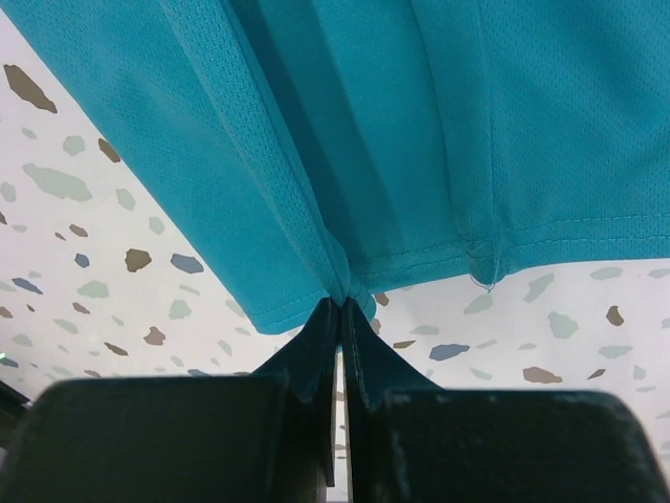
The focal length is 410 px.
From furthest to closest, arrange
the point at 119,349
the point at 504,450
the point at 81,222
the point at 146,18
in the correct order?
the point at 119,349 → the point at 81,222 → the point at 146,18 → the point at 504,450

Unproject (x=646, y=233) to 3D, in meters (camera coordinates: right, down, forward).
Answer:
(0.105, -0.009, 0.141)

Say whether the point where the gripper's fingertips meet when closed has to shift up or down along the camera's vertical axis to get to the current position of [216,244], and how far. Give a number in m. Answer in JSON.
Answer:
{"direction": "up", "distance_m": 0.023}

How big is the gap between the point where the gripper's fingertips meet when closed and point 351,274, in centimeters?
2.8

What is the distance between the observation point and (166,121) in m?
0.140

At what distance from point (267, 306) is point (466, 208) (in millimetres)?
101

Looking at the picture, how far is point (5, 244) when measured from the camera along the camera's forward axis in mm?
204

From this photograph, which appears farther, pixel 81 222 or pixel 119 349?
pixel 119 349

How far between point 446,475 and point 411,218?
13.4 centimetres

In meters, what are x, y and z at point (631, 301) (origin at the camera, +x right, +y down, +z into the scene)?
(0.125, 0.019, 0.177)

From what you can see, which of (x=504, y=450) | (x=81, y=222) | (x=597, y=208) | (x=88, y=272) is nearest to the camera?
(x=504, y=450)

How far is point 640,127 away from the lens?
0.124 m

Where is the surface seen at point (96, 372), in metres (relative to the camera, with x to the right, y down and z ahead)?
(-0.169, 0.079, 0.280)

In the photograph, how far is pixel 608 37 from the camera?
11.0 cm

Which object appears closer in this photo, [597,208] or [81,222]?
[597,208]

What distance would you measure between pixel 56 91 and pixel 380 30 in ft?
0.386

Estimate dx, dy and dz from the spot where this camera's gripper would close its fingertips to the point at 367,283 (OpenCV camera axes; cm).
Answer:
(1.2, -0.7, 2.9)

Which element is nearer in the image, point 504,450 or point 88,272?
point 504,450

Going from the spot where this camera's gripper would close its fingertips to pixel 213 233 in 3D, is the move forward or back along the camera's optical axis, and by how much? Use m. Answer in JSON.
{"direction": "forward", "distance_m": 0.020}

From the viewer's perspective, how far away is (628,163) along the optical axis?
0.430ft

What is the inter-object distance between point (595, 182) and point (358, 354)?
0.103 m

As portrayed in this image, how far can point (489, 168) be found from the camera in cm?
13.3

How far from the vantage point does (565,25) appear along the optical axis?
4.34 inches

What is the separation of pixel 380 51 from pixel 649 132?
8.6cm

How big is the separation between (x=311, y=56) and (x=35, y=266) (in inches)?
7.37

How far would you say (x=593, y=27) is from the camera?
0.110 m

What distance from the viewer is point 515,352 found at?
209 millimetres
